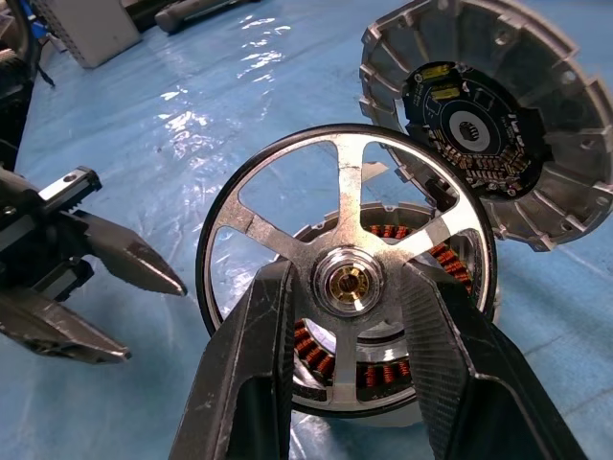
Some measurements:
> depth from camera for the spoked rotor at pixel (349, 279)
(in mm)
Approx. 97 millimetres
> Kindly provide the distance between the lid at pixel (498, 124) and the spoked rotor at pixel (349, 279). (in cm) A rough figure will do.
Approx. 7 centimetres
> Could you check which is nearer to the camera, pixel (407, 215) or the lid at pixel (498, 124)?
The lid at pixel (498, 124)
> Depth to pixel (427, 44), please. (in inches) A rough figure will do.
Approx. 4 inches
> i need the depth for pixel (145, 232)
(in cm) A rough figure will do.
Approx. 28 centimetres
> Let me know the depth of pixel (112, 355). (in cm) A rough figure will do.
Approx. 13 centimetres
